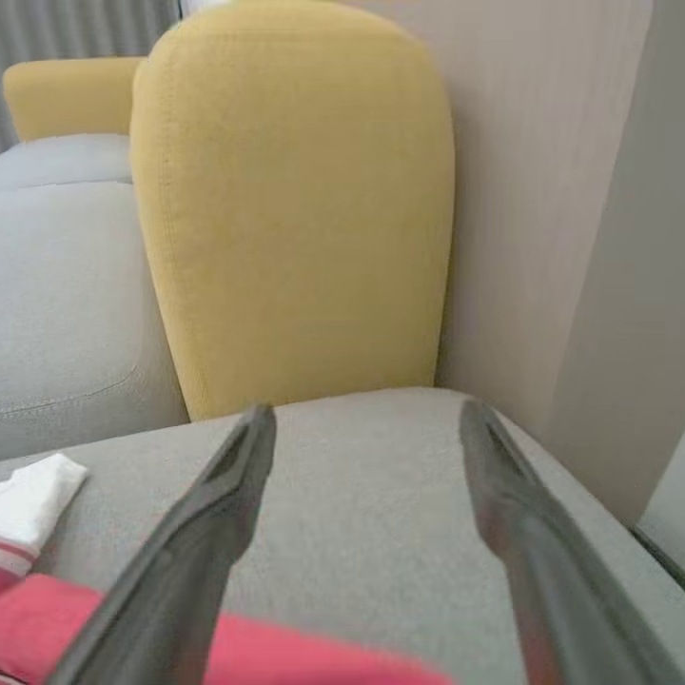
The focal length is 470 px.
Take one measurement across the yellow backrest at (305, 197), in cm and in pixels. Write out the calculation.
Real size: about 29.7 cm
Endpoints: (142, 222), (453, 176)
Apparent size = sqrt((453 - 142)^2 + (222 - 176)^2) = 314 px
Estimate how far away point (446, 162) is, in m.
0.455
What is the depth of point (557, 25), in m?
0.353
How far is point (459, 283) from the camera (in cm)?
54.9
